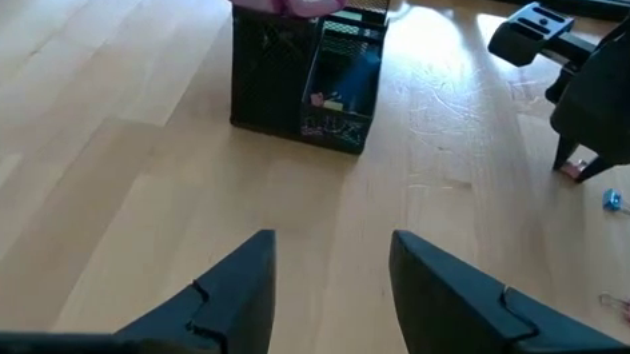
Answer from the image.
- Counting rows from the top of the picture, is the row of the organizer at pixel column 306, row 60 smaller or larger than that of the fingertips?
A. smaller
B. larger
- A
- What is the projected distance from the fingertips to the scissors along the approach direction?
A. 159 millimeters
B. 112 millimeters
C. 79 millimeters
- A
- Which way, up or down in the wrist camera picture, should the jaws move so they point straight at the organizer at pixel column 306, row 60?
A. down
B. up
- B
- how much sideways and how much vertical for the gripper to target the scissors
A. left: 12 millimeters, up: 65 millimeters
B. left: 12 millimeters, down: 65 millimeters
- A
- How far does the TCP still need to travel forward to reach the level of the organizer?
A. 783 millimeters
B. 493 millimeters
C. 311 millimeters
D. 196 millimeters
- D
